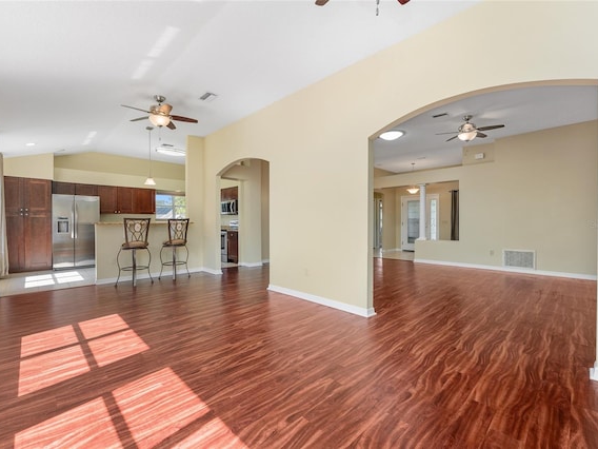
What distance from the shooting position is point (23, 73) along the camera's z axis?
2.87 meters

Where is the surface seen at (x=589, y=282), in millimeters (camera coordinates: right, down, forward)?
(5472, 1104, 5503)

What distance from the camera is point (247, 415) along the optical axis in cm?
167

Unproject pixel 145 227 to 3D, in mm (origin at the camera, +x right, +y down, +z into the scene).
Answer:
(-3031, 51, 5456)

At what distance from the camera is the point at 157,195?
8820mm

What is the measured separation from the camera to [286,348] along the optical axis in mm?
2592

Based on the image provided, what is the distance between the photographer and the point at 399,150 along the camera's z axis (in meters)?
7.48

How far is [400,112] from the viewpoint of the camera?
3.20m

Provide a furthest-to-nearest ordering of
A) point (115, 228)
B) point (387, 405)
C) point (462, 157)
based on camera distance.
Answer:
point (462, 157), point (115, 228), point (387, 405)

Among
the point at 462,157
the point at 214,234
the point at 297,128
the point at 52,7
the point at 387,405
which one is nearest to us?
the point at 387,405

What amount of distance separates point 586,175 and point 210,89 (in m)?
7.40

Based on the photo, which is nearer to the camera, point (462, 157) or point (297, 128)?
point (297, 128)

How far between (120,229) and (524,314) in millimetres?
6689

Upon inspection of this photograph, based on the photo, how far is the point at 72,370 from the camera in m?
2.15

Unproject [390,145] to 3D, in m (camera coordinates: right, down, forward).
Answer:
(2.25, -1.96, 7.09)

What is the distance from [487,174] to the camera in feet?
23.3

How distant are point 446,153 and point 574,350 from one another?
6.34 metres

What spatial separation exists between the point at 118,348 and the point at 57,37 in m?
2.87

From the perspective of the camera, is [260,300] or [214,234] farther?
[214,234]

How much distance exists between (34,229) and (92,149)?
2373mm

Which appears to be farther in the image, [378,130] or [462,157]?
[462,157]

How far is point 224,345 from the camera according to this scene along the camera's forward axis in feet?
8.63

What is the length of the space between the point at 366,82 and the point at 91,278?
615 cm
